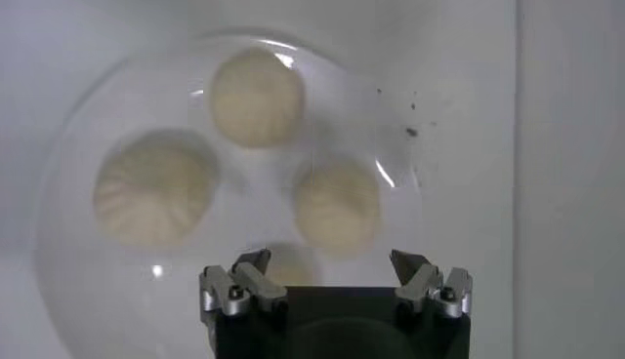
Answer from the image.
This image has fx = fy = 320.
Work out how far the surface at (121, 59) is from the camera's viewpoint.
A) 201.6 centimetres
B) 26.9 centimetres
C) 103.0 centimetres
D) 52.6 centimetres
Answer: B
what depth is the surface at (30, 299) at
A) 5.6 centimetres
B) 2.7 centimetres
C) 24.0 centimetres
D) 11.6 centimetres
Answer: C
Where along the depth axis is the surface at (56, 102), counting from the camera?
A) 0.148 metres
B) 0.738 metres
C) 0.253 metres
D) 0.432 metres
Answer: C
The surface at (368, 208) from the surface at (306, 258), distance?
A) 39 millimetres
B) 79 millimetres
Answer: B
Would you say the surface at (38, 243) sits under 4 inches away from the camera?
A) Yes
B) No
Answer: B
